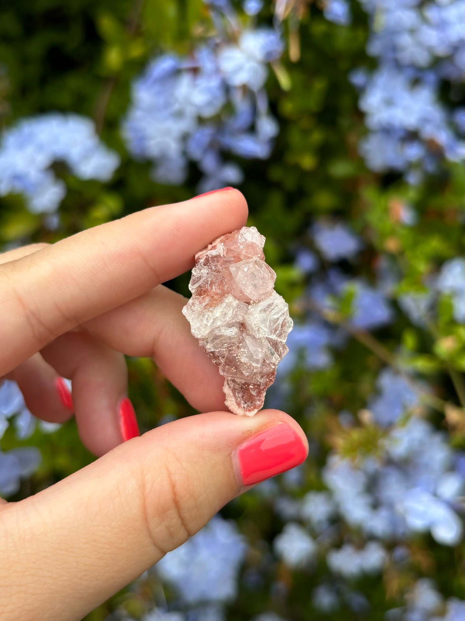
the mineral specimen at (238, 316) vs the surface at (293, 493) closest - the mineral specimen at (238, 316)
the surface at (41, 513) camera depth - 16.2 cm
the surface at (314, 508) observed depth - 24.7 cm
